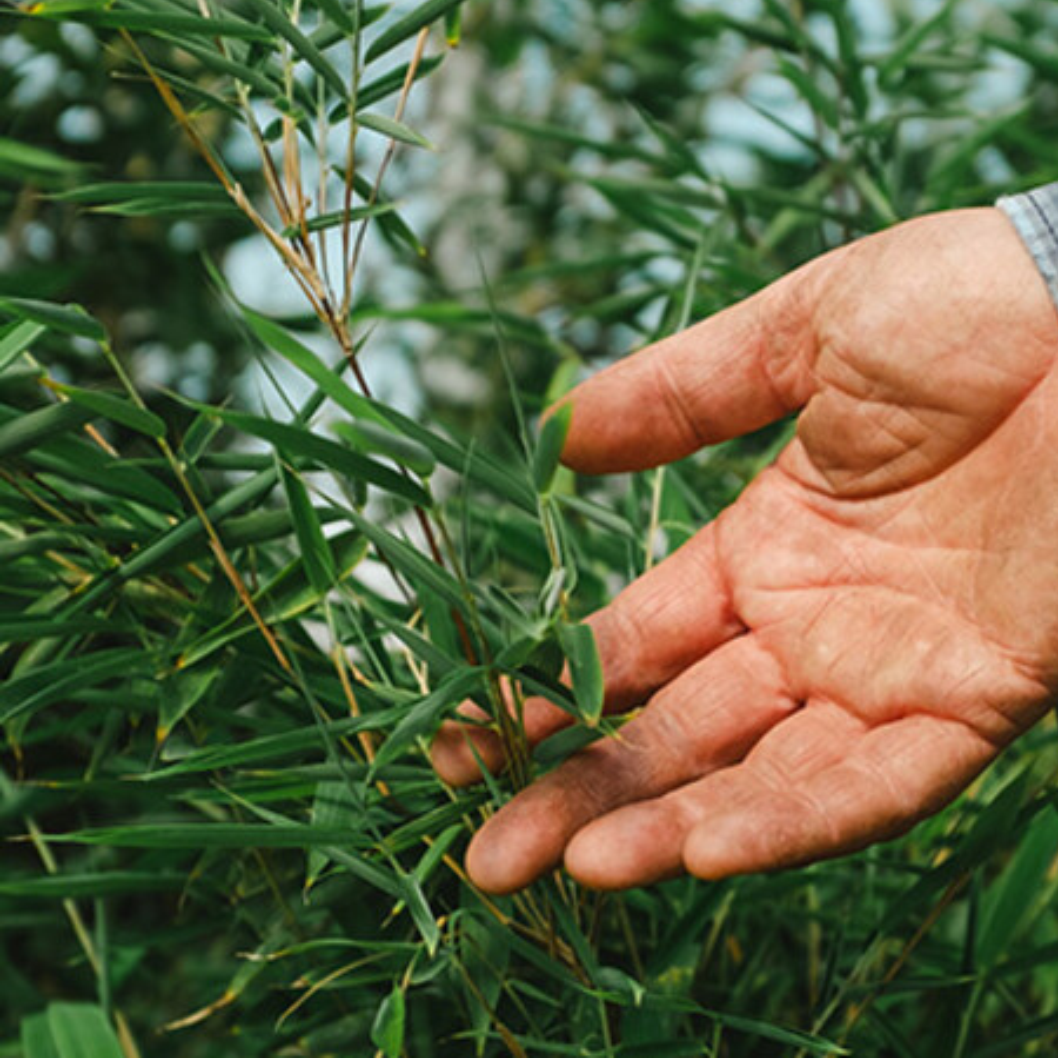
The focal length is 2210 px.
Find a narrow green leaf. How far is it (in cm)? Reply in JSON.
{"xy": [210, 835], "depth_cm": 48.7}
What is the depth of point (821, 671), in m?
0.601
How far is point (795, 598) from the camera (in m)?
0.618
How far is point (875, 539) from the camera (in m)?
0.629
